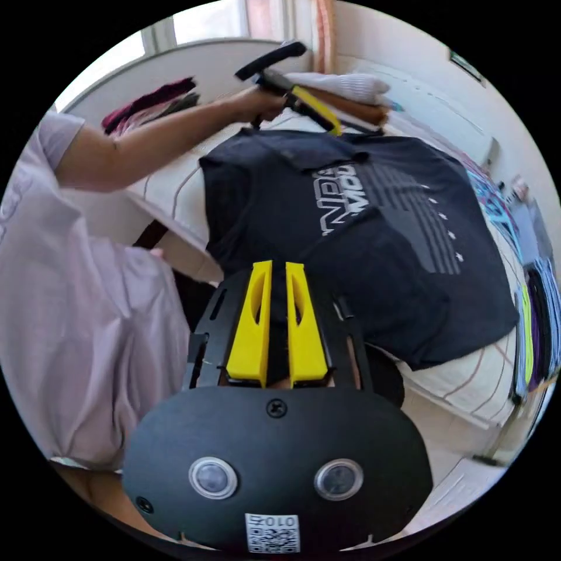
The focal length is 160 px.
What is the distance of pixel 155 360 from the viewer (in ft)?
0.479

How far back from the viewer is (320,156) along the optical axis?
278 millimetres

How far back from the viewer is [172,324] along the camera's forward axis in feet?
0.598

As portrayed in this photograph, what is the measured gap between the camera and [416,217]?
0.226 metres

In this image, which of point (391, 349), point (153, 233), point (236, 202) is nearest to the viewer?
point (391, 349)

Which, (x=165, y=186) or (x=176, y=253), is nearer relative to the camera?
(x=165, y=186)

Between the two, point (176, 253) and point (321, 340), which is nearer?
point (321, 340)

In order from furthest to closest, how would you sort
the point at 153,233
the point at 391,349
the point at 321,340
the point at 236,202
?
1. the point at 153,233
2. the point at 236,202
3. the point at 391,349
4. the point at 321,340

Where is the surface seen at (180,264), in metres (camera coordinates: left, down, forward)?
(0.609, -0.128, 0.885)

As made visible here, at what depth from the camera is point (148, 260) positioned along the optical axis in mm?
204

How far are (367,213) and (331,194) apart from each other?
67mm

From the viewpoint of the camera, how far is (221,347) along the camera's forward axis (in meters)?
0.066

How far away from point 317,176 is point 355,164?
0.381 feet

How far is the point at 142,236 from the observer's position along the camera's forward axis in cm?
81.9

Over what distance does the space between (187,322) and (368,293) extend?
246 millimetres

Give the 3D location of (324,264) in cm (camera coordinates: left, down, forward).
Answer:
(-5.8, -2.8, 21.2)

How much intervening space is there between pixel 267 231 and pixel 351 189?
0.168 m

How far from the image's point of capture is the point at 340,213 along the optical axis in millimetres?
226

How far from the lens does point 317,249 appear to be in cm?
21.7

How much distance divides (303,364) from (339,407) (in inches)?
0.90

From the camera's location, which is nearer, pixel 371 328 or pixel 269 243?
pixel 371 328

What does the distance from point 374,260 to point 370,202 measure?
4.43 inches

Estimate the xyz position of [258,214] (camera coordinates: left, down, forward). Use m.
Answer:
(0.034, -0.109, 0.237)
